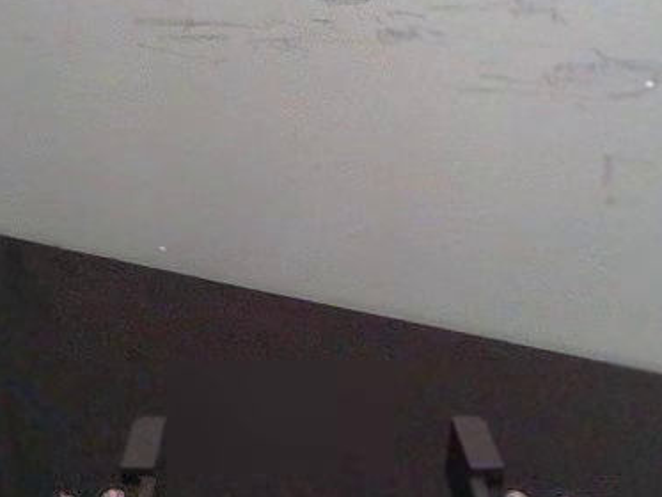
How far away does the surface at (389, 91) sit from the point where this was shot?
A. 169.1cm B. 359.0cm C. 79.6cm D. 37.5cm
D

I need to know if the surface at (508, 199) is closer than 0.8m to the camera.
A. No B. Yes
B

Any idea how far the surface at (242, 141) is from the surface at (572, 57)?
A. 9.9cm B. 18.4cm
B

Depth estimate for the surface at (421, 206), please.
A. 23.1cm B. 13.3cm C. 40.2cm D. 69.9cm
C

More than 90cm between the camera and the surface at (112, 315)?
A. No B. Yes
A

